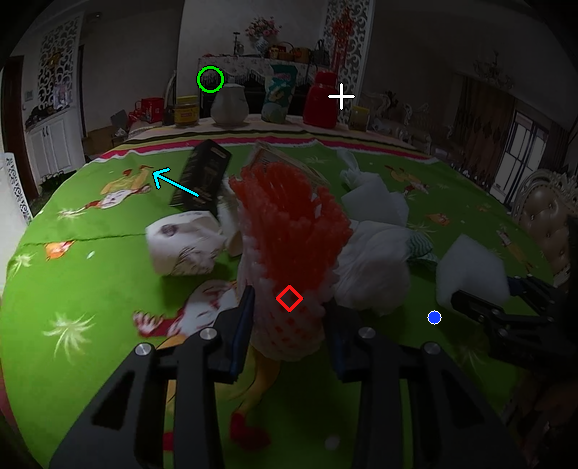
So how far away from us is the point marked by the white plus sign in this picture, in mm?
2173mm

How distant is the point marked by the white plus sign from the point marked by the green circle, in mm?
1480mm

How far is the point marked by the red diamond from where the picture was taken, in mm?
93mm

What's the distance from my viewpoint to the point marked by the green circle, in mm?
1742mm

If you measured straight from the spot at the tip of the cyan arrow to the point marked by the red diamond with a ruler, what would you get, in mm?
370mm

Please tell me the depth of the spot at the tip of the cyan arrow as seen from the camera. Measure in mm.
335mm

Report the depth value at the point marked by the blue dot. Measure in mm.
177mm

